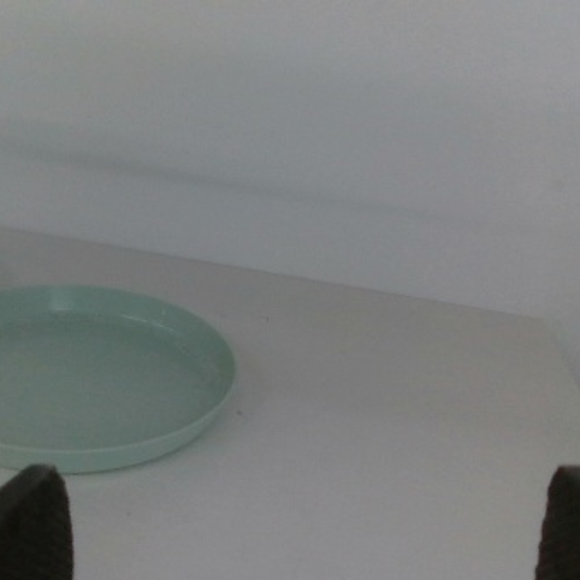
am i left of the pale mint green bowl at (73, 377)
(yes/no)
no
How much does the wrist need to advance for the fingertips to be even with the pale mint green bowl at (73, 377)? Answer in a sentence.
Ignoring sideways offset, the pale mint green bowl at (73, 377) is ahead of the fingertips along the gripper's pointing direction by 0.311 m.
